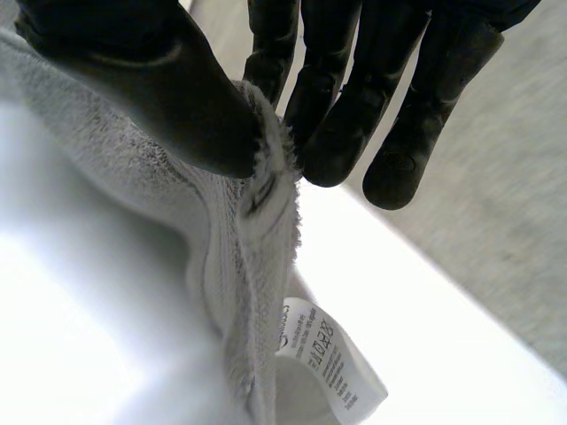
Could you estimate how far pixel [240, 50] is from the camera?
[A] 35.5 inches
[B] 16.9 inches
A
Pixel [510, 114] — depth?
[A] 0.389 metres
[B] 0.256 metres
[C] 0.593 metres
C
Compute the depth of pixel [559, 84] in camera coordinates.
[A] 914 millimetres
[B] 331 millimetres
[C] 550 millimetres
C
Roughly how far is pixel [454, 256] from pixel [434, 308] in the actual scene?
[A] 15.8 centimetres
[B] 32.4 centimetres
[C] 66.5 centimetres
A
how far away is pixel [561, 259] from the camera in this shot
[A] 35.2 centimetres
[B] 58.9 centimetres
B
